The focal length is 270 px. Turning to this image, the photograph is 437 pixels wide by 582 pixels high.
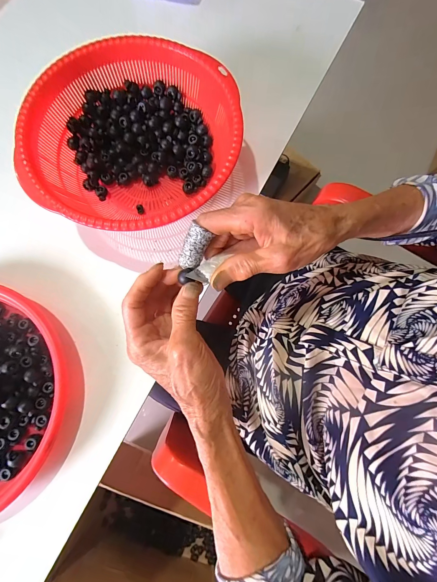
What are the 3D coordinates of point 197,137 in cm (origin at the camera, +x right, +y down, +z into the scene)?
(-2.7, -19.9, 35.2)

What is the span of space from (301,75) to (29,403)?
654 millimetres

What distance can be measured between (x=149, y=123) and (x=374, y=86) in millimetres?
1620

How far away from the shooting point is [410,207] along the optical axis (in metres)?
0.28

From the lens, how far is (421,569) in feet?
0.53

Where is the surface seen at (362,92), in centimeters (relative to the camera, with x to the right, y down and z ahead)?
(75.0, -103.3, 141.0)

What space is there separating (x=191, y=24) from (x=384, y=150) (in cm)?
170.6

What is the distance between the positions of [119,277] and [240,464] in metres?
0.25

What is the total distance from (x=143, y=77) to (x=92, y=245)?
22.1 cm

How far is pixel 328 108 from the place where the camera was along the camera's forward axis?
141.9 cm

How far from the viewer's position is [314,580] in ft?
0.78

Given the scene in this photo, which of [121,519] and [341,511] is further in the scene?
[121,519]

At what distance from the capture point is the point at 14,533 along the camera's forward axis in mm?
291

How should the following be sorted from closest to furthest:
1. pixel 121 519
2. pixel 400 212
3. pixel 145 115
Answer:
pixel 400 212, pixel 145 115, pixel 121 519

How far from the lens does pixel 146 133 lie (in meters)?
0.35

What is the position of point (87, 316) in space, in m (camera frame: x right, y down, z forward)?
(-0.162, 0.031, 0.336)

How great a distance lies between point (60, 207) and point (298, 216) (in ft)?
0.76

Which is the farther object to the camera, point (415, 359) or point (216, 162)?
point (216, 162)

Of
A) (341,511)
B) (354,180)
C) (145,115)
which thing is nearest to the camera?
(341,511)

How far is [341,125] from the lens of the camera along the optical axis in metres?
1.52

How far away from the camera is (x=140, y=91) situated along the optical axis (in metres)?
0.35

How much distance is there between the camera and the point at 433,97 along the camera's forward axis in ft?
4.76

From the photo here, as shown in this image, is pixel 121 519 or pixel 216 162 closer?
pixel 216 162
